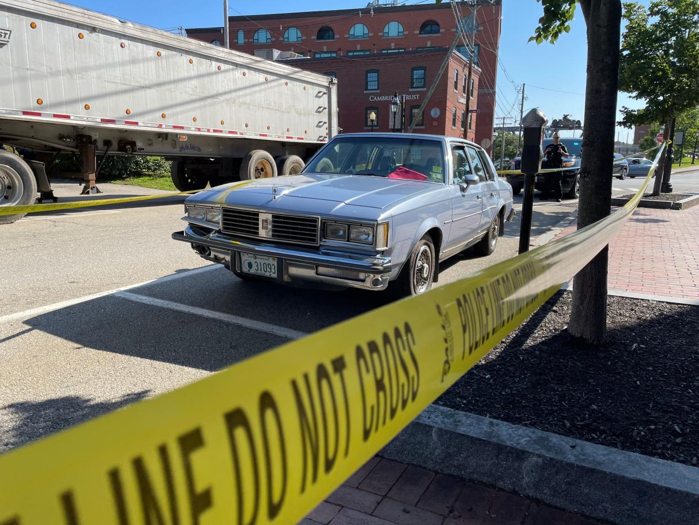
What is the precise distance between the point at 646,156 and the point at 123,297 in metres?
61.4

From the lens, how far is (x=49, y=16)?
32.6ft

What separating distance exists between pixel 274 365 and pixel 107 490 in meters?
0.34

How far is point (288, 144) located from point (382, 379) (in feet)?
56.0

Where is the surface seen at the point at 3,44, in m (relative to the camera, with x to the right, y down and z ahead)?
(-5.84, -3.67, 9.30)

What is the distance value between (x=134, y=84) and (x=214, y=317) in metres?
8.82

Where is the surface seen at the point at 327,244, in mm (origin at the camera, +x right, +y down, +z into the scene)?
(-184, -147, 4559)

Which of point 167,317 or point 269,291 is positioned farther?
point 269,291

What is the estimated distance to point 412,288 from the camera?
5.11m

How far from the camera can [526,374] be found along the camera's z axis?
12.2ft

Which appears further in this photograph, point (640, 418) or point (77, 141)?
point (77, 141)

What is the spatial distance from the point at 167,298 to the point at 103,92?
7.61 m

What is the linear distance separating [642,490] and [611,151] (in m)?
2.48

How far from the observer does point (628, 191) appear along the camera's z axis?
2194 centimetres

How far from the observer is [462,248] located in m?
6.61

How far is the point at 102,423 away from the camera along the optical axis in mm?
793

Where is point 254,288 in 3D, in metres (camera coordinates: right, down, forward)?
(-1.04, 0.28, 5.98)

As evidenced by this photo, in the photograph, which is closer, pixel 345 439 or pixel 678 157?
pixel 345 439

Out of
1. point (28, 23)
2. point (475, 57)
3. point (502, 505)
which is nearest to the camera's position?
point (502, 505)

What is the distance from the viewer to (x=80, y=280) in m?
6.04

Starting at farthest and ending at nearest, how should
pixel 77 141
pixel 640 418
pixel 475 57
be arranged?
pixel 475 57 > pixel 77 141 > pixel 640 418

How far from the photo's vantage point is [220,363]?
3.99 metres

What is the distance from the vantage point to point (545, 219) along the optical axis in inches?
504
